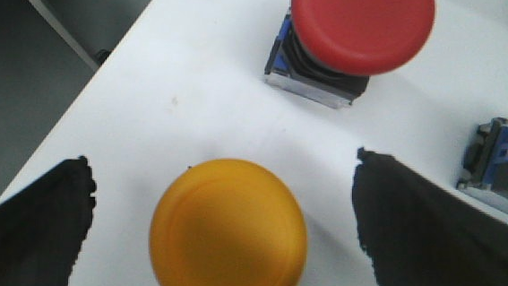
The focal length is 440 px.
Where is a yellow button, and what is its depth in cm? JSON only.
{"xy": [228, 233], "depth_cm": 10.4}
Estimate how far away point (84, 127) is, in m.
0.185
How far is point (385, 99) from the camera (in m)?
0.188
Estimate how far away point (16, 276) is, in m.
0.077
